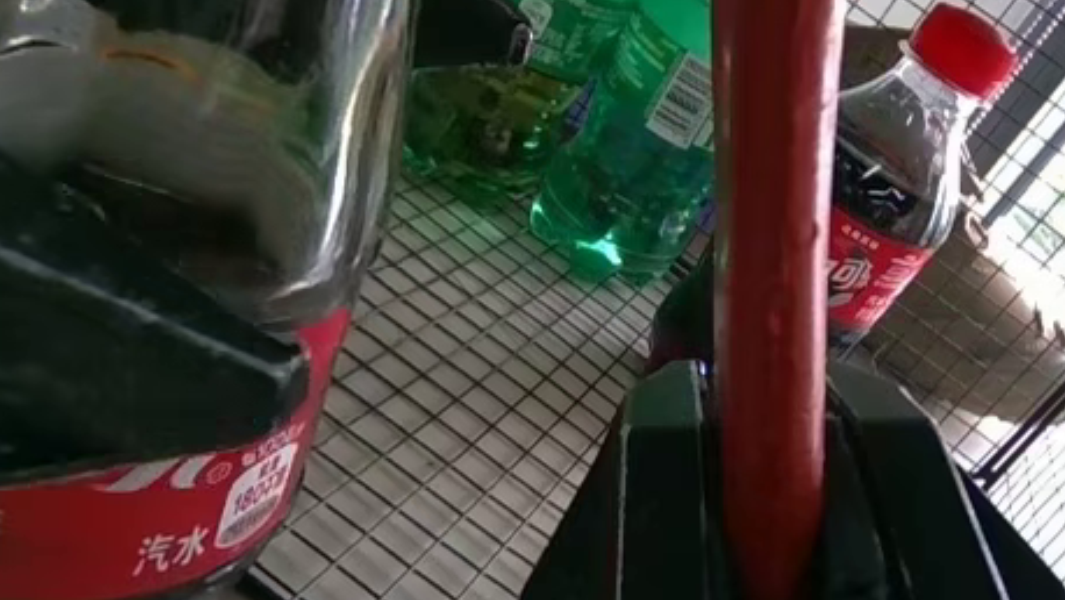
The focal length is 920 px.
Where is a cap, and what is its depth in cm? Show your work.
Location: (954, 43)
Endpoints: (921, 21), (1006, 78)
Size in the image = √((1006 − 921)² + (78 − 21)²) = 102 px
Physical size ≈ 2.8 cm
Distance from the camera = focal length × physical size ÷ size in the image = 920 × 2.8 ÷ 102 = 25.3 cm
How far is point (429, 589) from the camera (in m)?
0.204
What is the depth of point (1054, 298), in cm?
43.3
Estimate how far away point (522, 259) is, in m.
0.337
